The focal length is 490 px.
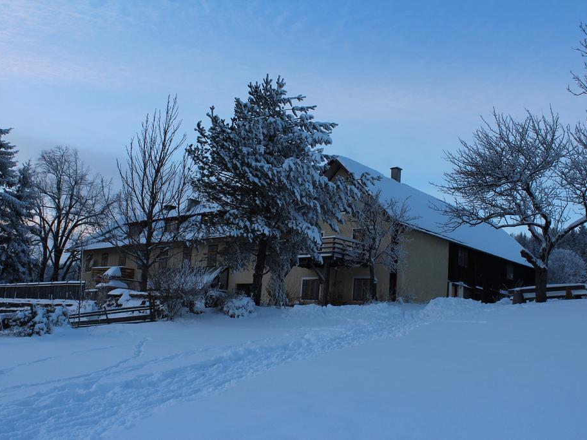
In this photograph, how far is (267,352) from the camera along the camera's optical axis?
9.89 metres

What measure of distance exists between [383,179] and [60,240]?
26383 millimetres

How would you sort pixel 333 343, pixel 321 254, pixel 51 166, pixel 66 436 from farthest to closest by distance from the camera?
pixel 51 166
pixel 321 254
pixel 333 343
pixel 66 436

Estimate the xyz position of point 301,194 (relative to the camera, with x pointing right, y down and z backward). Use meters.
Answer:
(0.32, -0.98, -18.58)

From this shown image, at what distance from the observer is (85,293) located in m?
23.9

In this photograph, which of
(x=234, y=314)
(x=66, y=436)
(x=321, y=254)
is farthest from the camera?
(x=321, y=254)

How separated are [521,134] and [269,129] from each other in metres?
9.90

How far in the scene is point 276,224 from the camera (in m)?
19.0

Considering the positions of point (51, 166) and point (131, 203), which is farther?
point (51, 166)

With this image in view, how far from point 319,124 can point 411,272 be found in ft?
35.7

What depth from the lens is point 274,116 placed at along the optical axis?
2015 cm

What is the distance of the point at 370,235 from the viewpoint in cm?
2468

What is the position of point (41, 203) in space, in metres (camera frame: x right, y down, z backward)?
(-20.15, -1.34, -39.46)

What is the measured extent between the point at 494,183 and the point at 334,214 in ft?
21.1

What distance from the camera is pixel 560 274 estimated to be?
174ft

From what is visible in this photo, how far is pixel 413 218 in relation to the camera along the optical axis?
26.1 meters

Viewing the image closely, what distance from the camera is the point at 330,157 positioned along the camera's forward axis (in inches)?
789

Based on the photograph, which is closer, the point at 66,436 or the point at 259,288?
the point at 66,436

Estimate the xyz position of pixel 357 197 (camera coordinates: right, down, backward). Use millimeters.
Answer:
(2665, -943, -20512)

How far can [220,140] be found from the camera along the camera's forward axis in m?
19.1

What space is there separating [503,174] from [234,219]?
1051cm

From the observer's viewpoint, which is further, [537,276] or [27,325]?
[537,276]

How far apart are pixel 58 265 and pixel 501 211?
3358cm
